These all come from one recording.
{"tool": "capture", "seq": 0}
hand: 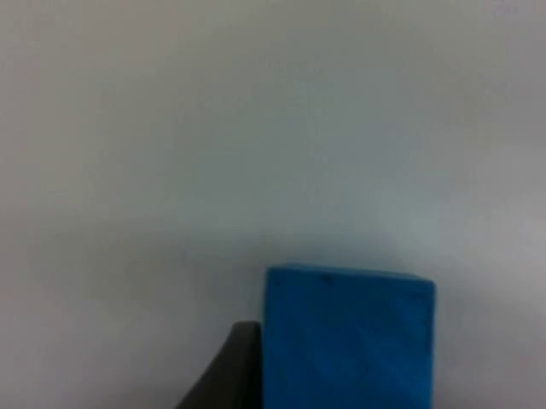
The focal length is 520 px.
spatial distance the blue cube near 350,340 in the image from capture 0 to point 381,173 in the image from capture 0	8.4 cm
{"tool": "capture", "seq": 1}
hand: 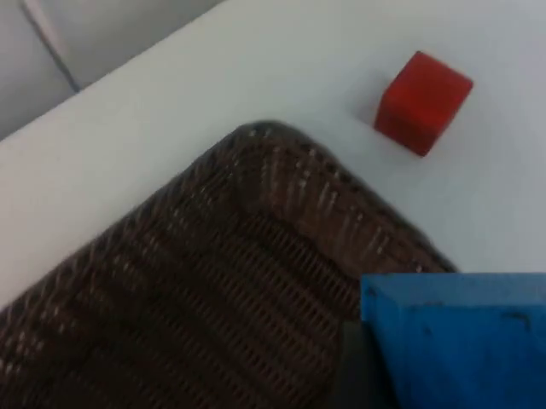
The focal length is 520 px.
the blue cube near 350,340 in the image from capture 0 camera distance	12.9 cm
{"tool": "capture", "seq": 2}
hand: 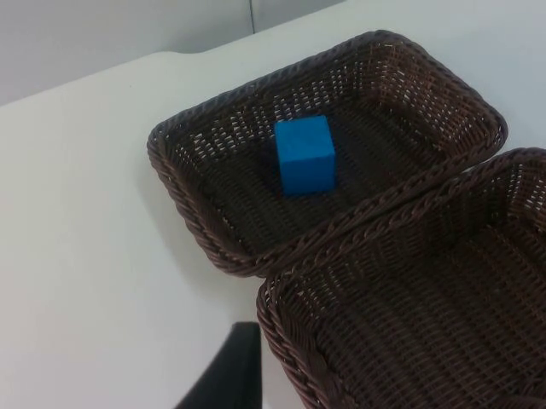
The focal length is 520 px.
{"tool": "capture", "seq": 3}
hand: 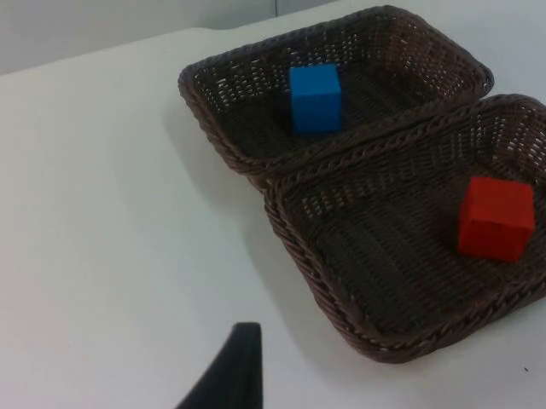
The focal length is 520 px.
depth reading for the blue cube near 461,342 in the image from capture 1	8.3 cm
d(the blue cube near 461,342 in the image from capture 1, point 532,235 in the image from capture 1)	34.7 cm
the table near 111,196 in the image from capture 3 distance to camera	54.0 cm
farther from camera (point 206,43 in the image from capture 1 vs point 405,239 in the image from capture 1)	point 206,43 in the image from capture 1
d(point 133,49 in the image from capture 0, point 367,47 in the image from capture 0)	9.2 cm
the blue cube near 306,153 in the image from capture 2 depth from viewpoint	46.1 cm
